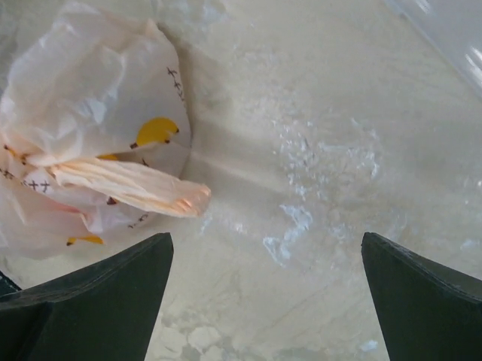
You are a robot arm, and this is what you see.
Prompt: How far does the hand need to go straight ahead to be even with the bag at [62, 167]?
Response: 11.2 cm.

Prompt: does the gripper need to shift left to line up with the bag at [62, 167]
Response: Yes.

